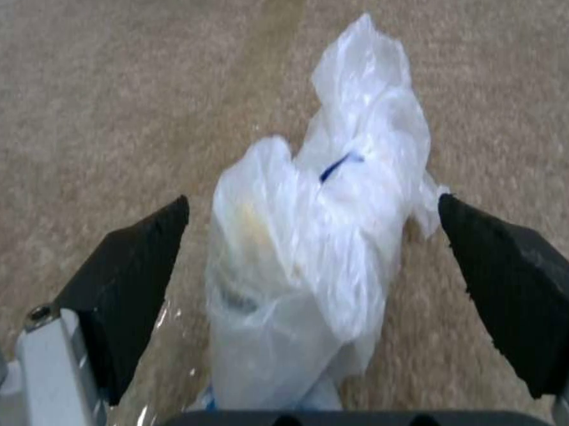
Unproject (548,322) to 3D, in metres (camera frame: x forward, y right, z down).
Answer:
(0.076, 0.066, 0.021)

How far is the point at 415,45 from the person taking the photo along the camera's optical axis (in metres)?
0.246

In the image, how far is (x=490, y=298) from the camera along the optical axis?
0.316ft

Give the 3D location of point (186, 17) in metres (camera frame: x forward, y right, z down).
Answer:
(0.314, -0.099, -0.149)

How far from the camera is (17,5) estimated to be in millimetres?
378

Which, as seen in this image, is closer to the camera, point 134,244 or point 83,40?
point 134,244

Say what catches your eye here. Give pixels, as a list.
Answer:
- crumpled white plastic bag [315,235]

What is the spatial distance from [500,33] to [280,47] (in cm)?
17.8

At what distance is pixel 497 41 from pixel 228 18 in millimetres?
235

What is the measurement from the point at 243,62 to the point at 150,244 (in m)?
0.192

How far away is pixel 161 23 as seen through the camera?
0.313 metres

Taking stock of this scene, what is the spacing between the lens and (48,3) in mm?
375

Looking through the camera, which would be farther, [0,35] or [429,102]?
[0,35]

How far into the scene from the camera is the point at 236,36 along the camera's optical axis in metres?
0.283

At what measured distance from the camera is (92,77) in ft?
0.896

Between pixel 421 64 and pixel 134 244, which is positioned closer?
pixel 134 244

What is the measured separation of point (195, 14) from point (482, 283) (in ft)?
1.042

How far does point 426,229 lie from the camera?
0.517 feet
